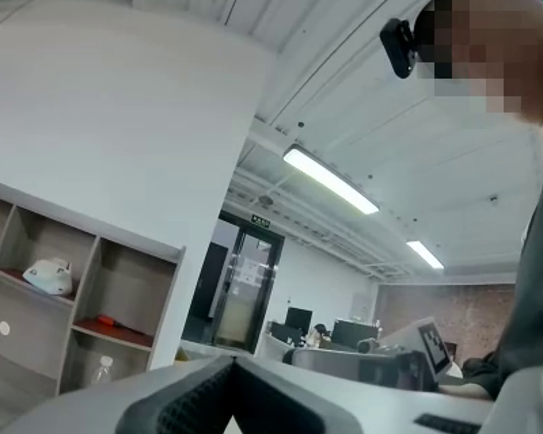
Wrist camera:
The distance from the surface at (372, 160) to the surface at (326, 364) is 8 feet.
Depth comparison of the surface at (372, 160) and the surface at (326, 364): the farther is the surface at (372, 160).
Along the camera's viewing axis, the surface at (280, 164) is 9 feet out.
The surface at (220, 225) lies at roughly 12 feet from the camera.
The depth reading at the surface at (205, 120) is 3 feet.
